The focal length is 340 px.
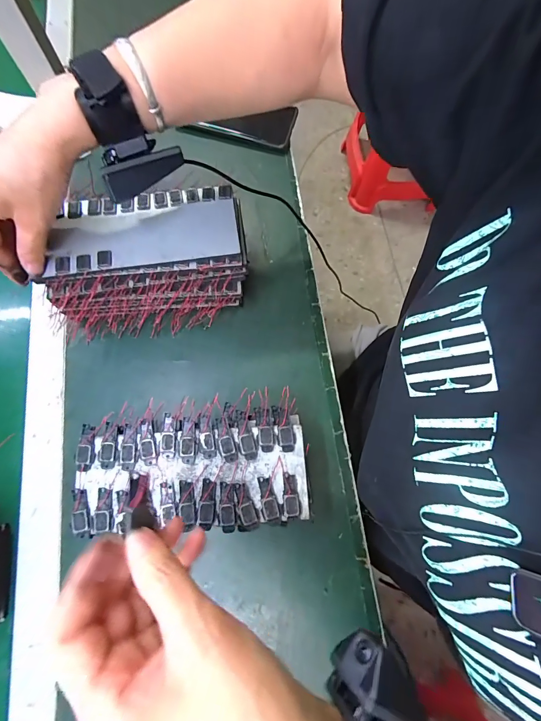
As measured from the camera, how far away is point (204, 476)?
0.296m

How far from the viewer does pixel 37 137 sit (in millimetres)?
236

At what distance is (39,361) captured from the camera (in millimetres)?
373

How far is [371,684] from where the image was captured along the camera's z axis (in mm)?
186

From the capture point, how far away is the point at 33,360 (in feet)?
1.223

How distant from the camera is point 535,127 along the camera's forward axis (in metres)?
0.173

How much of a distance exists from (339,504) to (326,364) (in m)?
0.149

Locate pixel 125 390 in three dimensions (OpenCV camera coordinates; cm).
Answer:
(-16.1, 3.3, 37.2)

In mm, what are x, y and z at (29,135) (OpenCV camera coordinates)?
(-171, -159, 235)

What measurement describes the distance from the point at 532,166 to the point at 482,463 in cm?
16.2

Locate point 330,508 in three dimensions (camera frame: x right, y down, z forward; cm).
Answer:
(6.2, 15.2, 34.8)

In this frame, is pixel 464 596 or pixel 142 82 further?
pixel 142 82

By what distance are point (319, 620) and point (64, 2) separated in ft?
2.958

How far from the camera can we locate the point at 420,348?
0.761ft

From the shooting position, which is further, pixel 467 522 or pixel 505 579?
pixel 467 522

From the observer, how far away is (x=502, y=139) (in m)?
0.188

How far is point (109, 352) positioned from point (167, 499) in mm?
184

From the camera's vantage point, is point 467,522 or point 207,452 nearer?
point 467,522

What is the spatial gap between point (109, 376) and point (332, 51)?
0.355m

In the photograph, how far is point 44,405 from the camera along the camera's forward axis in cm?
36.2

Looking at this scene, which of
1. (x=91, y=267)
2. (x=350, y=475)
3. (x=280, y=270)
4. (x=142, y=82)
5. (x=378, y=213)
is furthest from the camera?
(x=378, y=213)

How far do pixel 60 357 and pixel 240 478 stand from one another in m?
0.248

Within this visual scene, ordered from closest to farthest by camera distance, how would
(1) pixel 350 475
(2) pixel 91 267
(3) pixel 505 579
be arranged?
(3) pixel 505 579 < (2) pixel 91 267 < (1) pixel 350 475
